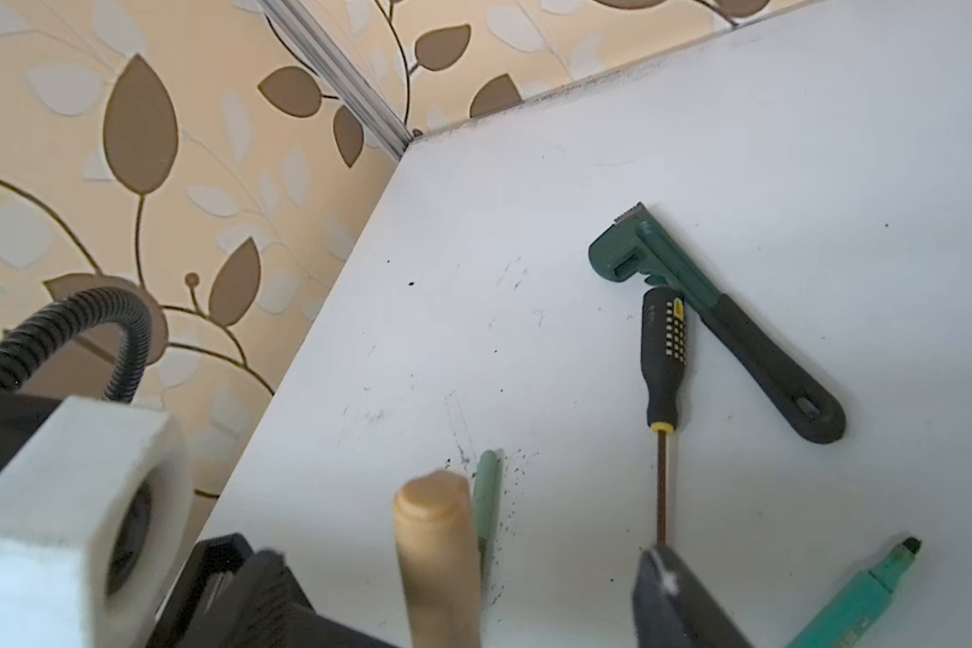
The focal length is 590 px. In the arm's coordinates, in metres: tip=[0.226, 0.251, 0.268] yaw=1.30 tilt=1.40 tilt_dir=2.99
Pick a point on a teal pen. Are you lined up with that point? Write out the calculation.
Teal pen: at (863, 598)
Spot straight below the gripper: (454, 581)
Gap right in the picture ~ 0.042 m
Gap up in the picture ~ 0.067 m (as if seen from straight overhead; perspective puts the point's pixel below the landing spot)
Picture right, in the arm's axes = (cos(yaw), sin(yaw)) = (cos(1.30), sin(1.30)) = (0.267, 0.964)
Picture up, in the arm's axes = (-sin(yaw), cos(yaw)) = (-0.964, 0.267)
Move = gap right * picture right + gap up * picture up = 0.042 * (0.267, 0.964) + 0.067 * (-0.964, 0.267) = (-0.053, 0.058) m
Goal = tip + move = (0.226, 0.251) + (-0.053, 0.058) = (0.173, 0.309) m
Length of the move = sqrt((-0.053)**2 + 0.058**2) = 0.079 m
Lined up (within 0.02 m)? 0.079 >= 0.02, so no
